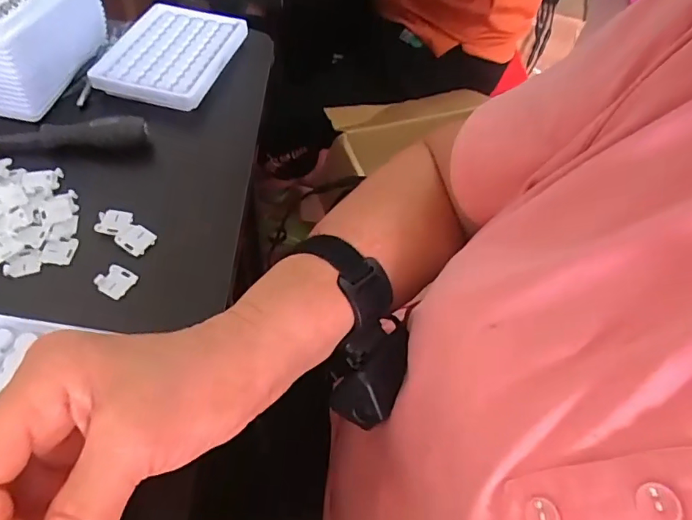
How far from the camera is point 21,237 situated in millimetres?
321

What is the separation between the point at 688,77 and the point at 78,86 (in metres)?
0.439

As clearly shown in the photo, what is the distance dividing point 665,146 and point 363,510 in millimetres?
253

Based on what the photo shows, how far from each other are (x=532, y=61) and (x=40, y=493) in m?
1.342

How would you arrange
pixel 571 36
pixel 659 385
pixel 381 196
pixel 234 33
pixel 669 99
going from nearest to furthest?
pixel 659 385 → pixel 669 99 → pixel 381 196 → pixel 234 33 → pixel 571 36

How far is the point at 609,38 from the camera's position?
9.09 inches

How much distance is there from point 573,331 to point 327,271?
4.87 inches

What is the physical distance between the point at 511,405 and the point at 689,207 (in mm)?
98

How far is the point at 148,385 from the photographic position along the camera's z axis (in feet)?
0.595

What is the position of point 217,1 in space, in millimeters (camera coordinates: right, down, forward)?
(-157, -314, 580)

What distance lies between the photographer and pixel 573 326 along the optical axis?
0.639ft

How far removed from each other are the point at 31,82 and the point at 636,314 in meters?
0.424

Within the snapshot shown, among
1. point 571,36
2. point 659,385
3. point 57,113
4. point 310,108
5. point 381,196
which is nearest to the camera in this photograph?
point 659,385

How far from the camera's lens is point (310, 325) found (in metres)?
0.245

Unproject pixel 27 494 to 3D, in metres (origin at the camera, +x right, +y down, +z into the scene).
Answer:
(-0.130, 0.095, 0.198)

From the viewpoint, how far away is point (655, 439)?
167mm

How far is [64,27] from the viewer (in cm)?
39.4

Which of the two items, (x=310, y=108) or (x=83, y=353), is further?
(x=310, y=108)

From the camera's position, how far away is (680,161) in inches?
7.11

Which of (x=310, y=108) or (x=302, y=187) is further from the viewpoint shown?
(x=302, y=187)

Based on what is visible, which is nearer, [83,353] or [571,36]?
[83,353]

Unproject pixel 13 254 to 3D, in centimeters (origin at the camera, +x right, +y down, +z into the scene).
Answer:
(-21.9, -0.4, 31.5)

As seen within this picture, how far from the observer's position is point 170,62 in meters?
0.431
